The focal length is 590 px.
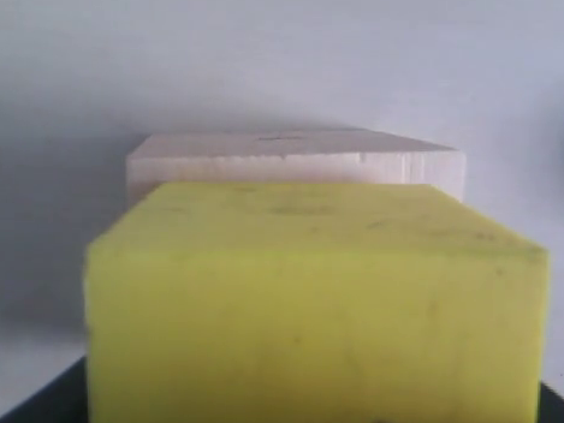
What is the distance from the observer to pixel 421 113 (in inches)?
8.57

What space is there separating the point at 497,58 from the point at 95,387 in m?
0.19

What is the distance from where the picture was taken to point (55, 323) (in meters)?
0.21

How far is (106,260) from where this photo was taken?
0.07 meters

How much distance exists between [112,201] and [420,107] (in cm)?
11.6

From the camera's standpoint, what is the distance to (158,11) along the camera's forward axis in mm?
198

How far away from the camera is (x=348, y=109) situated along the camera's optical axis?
213 mm

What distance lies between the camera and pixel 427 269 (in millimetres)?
71

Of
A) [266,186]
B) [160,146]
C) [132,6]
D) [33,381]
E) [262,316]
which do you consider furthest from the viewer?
[33,381]

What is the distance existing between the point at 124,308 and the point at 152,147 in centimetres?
9.0

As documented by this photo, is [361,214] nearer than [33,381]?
Yes

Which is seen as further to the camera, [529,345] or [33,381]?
[33,381]

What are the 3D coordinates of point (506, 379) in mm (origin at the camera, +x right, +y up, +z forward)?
(28, -21, 73)

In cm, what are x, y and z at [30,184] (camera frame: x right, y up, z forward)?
(-8.4, 0.9, 20.3)

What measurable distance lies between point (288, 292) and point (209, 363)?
0.52 inches

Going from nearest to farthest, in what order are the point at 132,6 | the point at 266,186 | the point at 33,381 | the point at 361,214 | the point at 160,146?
the point at 361,214
the point at 266,186
the point at 160,146
the point at 132,6
the point at 33,381

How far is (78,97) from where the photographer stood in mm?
200

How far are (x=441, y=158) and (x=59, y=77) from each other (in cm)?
13.0

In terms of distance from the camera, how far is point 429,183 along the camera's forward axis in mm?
137

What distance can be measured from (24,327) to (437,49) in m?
0.18

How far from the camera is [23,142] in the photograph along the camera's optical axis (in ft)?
0.66

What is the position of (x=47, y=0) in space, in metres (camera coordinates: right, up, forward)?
(-0.074, 0.067, 0.193)

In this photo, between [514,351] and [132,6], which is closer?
[514,351]
